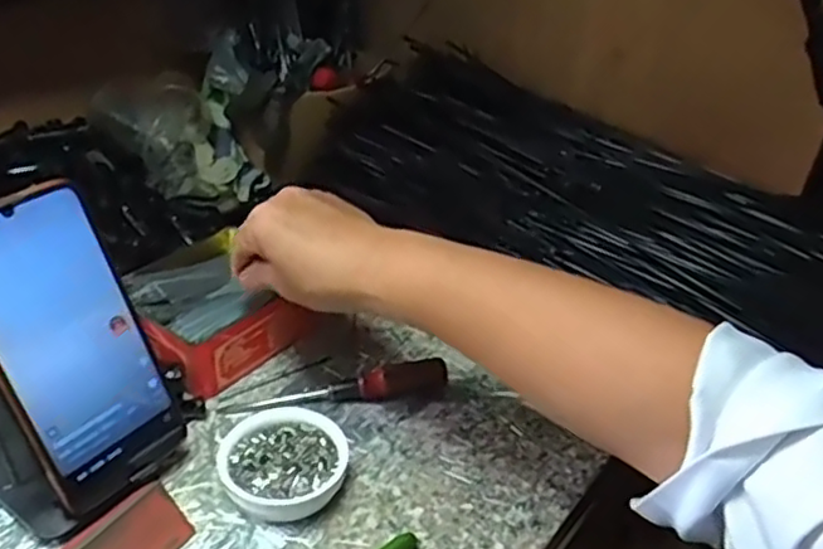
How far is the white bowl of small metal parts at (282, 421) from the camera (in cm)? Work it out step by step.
Edge pixels: (215, 461), (349, 461)
True span across the line of sight ≈ 7.9 cm
Apparent span = 349 - 215 = 134 px
Focal length ≈ 750 px
Distance from the camera = focal length × true span / apparent span = 750 × 7.9 / 134 = 44.2 cm
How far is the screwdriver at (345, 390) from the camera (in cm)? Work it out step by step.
Edge pixels: (218, 414), (447, 370)
True span across the line of sight ≈ 15.7 cm
Apparent span = √((447 - 218)² + (414 - 370)²) = 233 px
Distance from the camera = focal length × true span / apparent span = 750 × 15.7 / 233 = 50.5 cm
